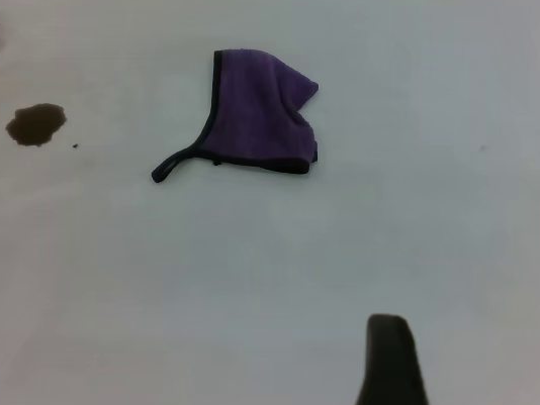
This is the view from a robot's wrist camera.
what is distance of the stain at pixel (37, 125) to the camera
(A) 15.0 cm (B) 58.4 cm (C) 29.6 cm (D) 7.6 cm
B
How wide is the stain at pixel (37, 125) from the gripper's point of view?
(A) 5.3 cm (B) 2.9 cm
A
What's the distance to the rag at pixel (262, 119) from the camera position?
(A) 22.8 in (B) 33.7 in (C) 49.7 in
A
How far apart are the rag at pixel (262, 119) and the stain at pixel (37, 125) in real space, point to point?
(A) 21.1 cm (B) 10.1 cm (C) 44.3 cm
A
